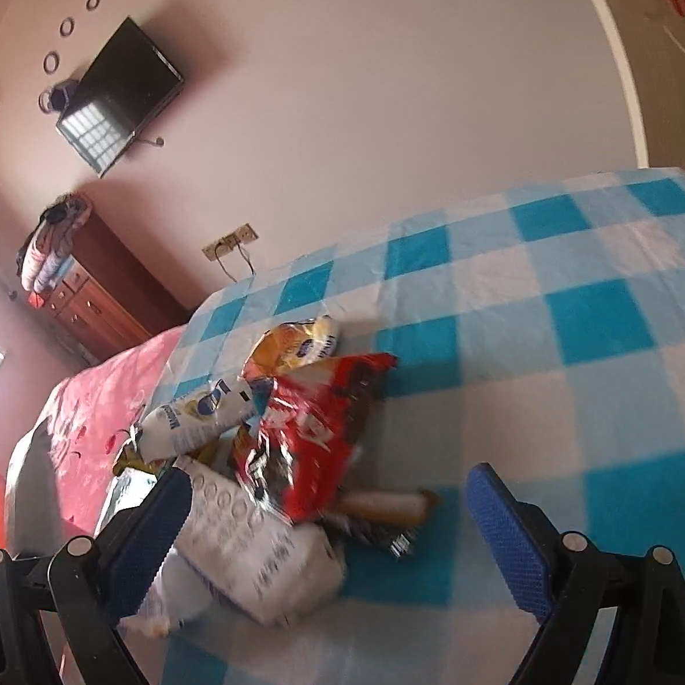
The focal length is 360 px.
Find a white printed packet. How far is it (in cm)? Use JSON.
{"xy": [249, 544], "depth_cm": 15.8}
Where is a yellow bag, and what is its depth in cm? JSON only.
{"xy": [295, 342], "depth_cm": 26.2}
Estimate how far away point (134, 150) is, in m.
1.210
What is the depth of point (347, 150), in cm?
112.1
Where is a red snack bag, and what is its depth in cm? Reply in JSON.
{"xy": [312, 440], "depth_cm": 16.3}
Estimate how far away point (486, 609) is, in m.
0.108
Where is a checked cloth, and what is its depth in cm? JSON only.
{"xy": [589, 348], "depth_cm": 14.8}
